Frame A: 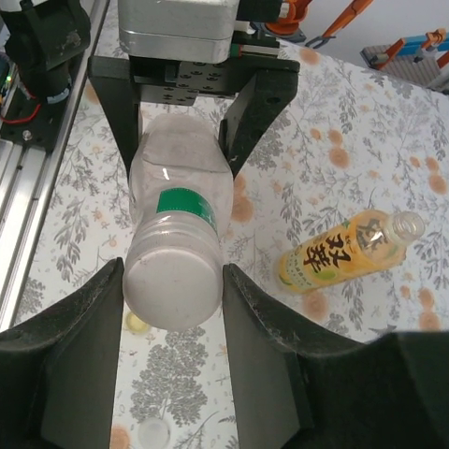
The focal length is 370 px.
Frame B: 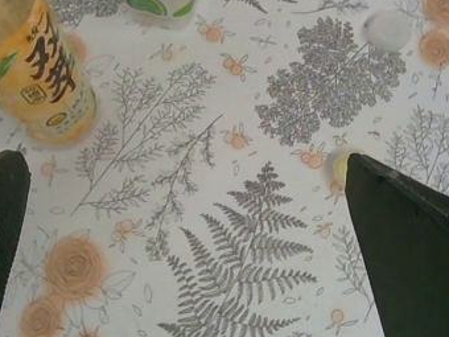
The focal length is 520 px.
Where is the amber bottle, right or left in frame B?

left

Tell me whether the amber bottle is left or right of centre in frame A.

right

